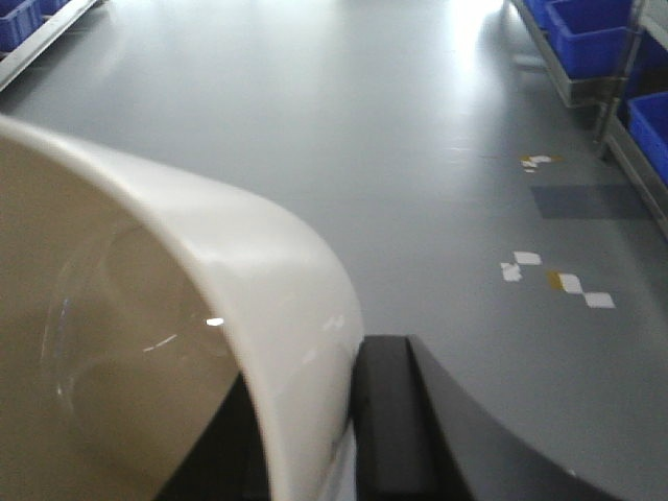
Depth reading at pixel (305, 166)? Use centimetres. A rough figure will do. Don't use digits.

One hundred ninety-four centimetres

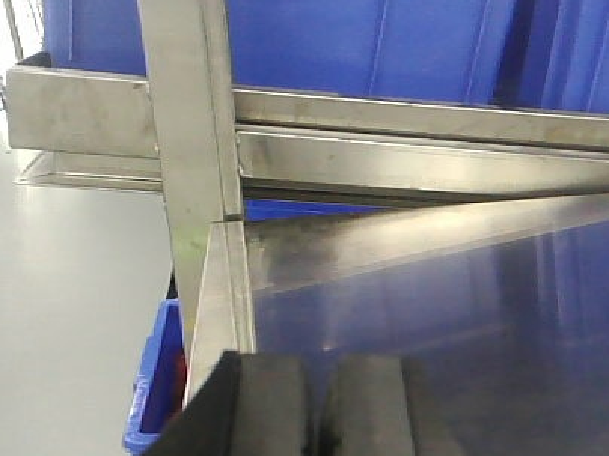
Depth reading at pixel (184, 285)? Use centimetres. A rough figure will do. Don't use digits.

Sixty-three centimetres

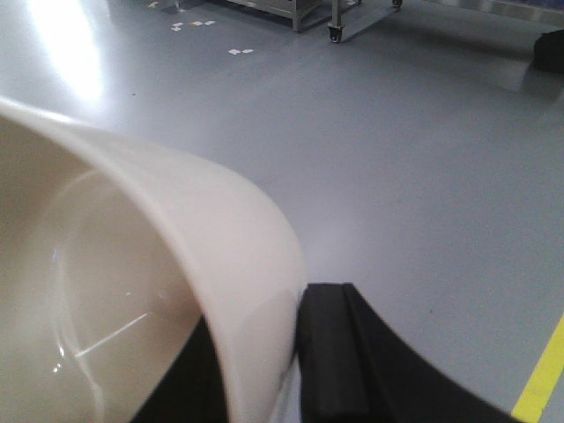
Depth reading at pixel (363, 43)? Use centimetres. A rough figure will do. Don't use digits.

Two hundred fifty-six centimetres

